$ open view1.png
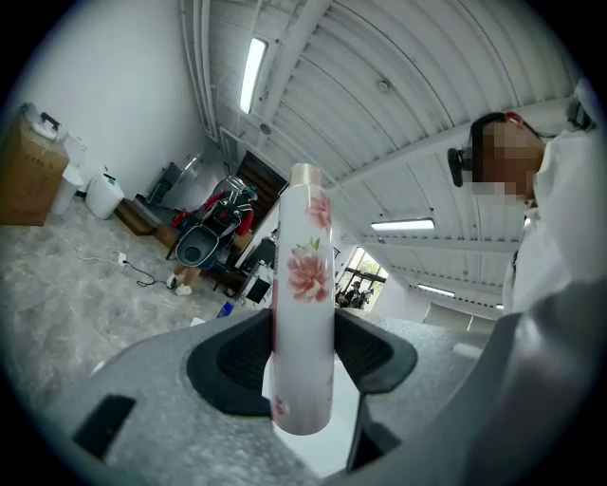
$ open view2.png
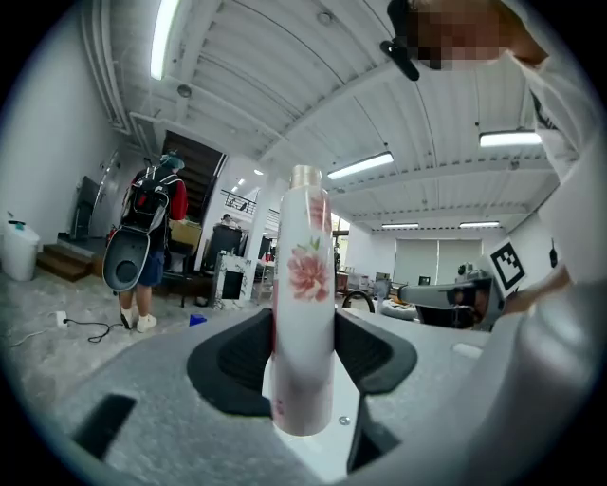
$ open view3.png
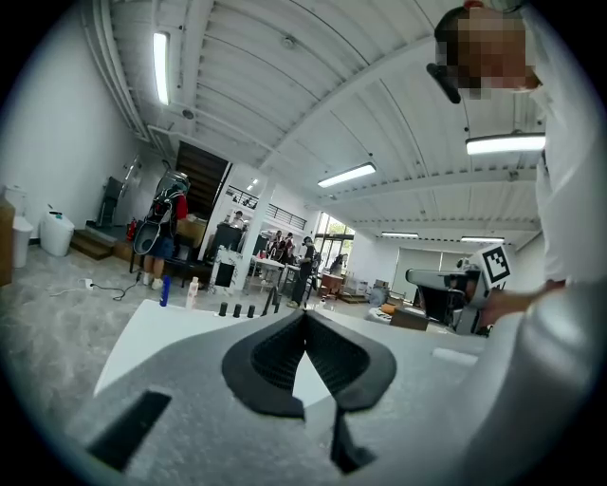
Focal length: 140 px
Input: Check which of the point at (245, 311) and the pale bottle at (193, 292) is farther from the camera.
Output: point at (245, 311)
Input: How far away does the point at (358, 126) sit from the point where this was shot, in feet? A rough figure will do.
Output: 5
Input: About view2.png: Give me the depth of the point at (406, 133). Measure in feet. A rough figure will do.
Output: 5
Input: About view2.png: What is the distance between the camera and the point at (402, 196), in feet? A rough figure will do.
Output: 10
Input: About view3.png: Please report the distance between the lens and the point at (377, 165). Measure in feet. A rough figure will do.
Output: 7
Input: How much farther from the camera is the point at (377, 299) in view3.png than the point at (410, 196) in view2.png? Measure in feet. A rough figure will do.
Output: 7
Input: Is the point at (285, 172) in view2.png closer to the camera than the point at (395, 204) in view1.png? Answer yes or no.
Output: No
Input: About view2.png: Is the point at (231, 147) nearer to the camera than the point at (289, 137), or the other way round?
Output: point at (289, 137)
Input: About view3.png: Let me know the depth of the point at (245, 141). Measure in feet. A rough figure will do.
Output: 8
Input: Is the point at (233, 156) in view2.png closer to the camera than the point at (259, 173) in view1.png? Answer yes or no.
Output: Yes
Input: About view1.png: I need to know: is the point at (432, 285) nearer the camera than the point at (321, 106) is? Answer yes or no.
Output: No
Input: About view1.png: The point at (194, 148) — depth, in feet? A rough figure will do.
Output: 9
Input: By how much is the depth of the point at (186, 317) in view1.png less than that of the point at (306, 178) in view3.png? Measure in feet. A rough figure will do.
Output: 7
